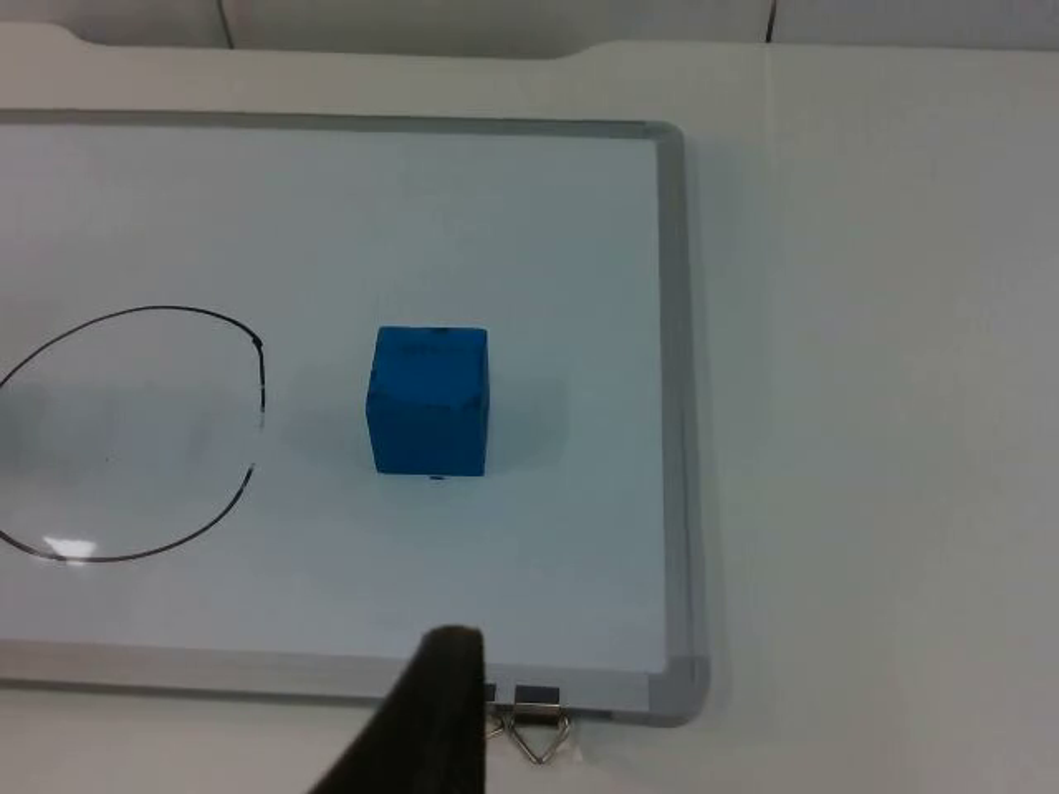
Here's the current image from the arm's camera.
<question>is a 30 mm opening between the fingers wide enough for the blue cube near (429, 401)?
A. No B. Yes</question>
<answer>A</answer>
<question>If you start at the blue cube near (429, 401) and move toward the binder clip in the picture, do you go down or up?
A. up B. down</question>
<answer>B</answer>
